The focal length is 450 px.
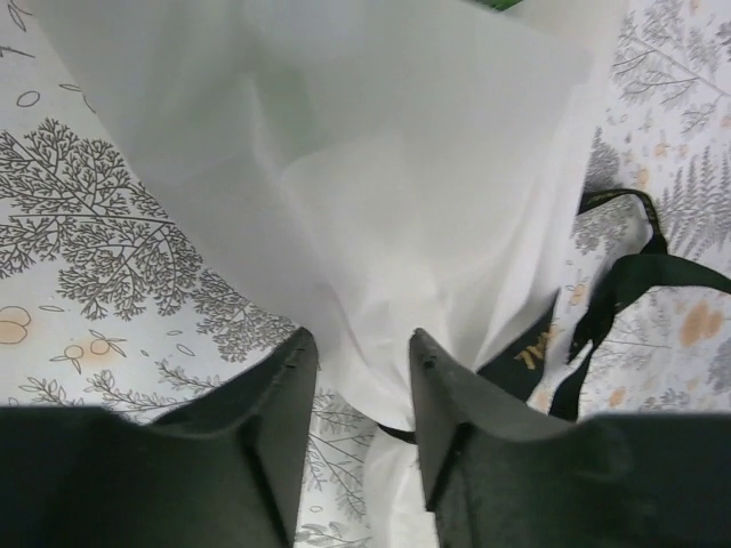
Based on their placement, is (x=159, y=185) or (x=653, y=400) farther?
(x=653, y=400)

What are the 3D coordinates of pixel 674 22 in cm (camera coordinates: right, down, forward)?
(20.6, -17.1, 29.5)

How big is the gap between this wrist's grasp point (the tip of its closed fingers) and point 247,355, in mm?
84

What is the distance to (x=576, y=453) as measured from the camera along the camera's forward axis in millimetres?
38

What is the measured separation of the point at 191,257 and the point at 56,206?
5.0 cm

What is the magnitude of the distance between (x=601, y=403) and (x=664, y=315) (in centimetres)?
9.9

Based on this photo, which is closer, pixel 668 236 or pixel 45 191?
pixel 45 191

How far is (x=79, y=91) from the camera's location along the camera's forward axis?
15.3cm

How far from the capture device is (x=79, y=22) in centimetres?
14.6

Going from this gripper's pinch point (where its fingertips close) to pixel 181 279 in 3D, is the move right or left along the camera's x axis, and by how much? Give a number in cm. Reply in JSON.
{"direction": "left", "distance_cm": 7.6}

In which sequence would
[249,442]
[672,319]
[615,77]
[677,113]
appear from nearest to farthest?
[249,442] < [615,77] < [677,113] < [672,319]

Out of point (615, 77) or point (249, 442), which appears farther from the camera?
point (615, 77)

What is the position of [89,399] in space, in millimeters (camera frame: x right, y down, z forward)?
(-114, 50, 182)

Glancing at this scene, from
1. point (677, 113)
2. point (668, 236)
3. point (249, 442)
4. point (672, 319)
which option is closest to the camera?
point (249, 442)

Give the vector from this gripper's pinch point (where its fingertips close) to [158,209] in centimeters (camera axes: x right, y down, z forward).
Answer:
(-8.1, -4.6, 2.6)

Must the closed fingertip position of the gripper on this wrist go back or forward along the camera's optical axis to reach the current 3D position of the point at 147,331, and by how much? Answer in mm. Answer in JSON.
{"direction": "forward", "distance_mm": 36}

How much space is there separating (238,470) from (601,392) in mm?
391

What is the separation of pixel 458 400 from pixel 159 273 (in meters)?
0.144

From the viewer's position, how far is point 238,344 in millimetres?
207

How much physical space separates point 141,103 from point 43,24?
34 millimetres

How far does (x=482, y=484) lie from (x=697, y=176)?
41.2 centimetres

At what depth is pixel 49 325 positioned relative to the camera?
16.8 cm

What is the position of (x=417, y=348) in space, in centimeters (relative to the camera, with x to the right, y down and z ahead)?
(1.4, 2.0, 12.5)

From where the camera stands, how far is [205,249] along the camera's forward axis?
0.185m

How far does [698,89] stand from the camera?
12.92 inches

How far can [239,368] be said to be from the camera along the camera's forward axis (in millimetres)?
210

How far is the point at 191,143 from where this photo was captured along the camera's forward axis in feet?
0.546
